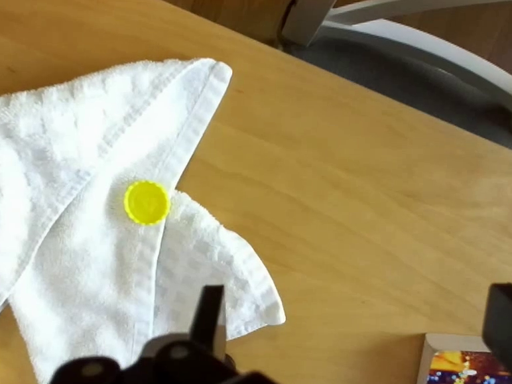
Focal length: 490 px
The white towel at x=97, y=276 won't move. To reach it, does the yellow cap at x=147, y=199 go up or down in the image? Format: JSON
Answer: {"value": "down"}
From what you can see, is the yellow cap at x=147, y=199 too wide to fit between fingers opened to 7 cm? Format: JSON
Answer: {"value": false}
